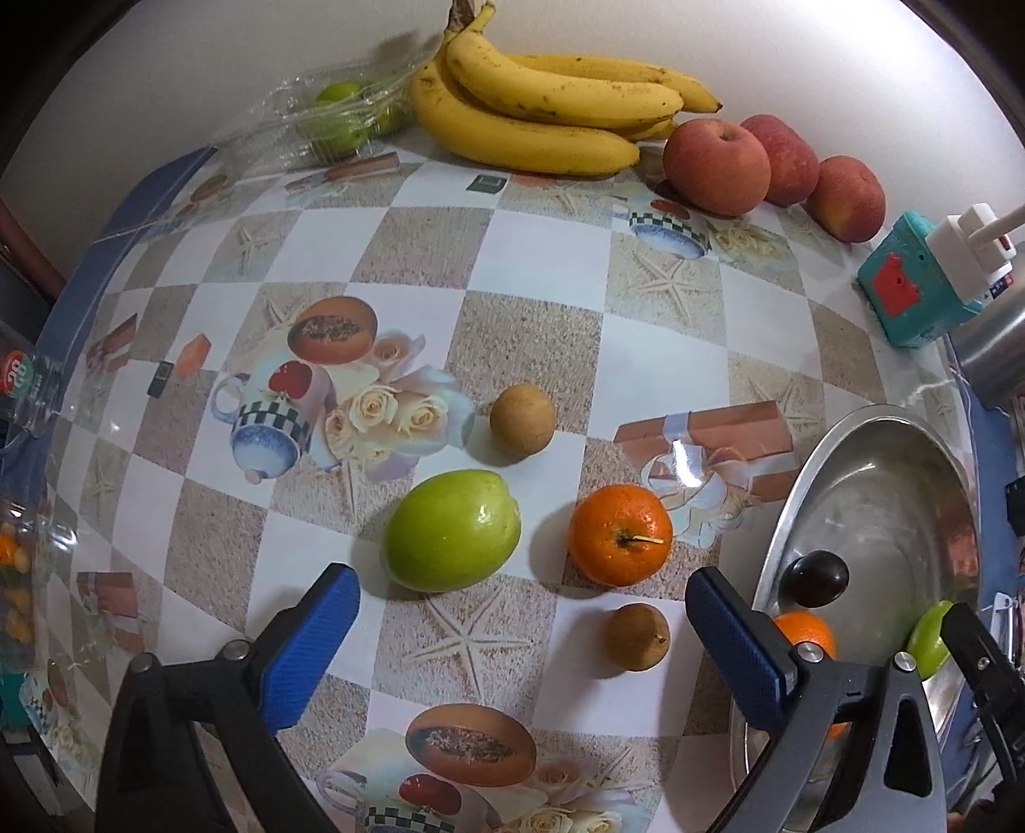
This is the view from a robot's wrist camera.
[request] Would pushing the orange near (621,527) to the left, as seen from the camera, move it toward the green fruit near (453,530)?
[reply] yes
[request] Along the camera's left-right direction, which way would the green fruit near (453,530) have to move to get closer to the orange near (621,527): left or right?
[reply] right
